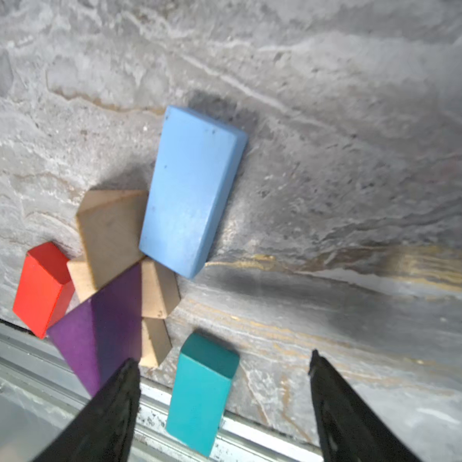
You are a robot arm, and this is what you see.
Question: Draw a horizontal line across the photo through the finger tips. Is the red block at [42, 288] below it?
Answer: no

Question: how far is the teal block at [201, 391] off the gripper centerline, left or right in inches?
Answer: 0.6 in left

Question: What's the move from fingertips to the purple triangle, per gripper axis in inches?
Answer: 2.1 in left; 0.1 in up; 0.7 in forward

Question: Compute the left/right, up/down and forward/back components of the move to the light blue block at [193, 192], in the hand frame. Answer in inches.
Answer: 0.6 in left; 2.1 in up; 1.3 in forward

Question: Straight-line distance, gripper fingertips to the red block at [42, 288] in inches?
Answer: about 5.0 in

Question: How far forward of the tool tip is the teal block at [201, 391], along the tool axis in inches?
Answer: about 0.8 in

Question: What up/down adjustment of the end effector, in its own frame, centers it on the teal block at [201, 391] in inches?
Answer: 1.6 in down

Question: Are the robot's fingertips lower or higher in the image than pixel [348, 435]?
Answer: higher

